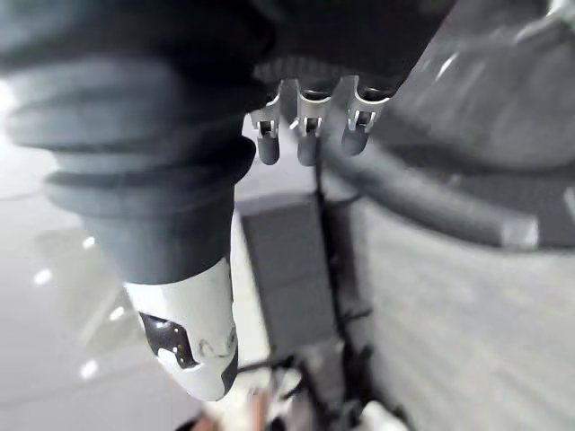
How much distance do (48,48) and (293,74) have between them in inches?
1.75

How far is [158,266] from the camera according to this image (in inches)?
2.41

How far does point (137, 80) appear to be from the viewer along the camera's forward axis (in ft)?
0.13

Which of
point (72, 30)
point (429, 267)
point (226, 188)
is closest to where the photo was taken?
point (72, 30)

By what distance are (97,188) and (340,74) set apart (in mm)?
60

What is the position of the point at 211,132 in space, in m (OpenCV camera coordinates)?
(-0.012, -0.017, 0.048)

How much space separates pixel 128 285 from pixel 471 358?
1106 millimetres

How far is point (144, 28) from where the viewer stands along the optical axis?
36 millimetres

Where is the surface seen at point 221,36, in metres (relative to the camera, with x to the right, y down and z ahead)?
(-0.009, -0.029, 0.042)

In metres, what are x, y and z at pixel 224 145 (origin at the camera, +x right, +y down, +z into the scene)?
(-0.011, -0.016, 0.052)

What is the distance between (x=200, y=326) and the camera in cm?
7.4

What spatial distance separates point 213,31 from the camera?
0.04 meters

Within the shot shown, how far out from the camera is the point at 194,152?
0.163ft

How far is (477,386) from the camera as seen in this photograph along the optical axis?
2.856ft

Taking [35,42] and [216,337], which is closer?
[35,42]

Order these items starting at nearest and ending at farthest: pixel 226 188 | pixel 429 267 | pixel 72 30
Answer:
1. pixel 72 30
2. pixel 226 188
3. pixel 429 267

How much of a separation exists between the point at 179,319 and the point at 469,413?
125.8 centimetres

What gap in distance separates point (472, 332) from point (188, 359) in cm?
102.2

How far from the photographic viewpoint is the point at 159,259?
0.198 feet

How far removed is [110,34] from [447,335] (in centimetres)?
113.3

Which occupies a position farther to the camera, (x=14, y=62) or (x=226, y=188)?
(x=226, y=188)

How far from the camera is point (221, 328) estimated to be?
7.9cm

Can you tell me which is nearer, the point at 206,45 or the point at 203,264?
the point at 206,45
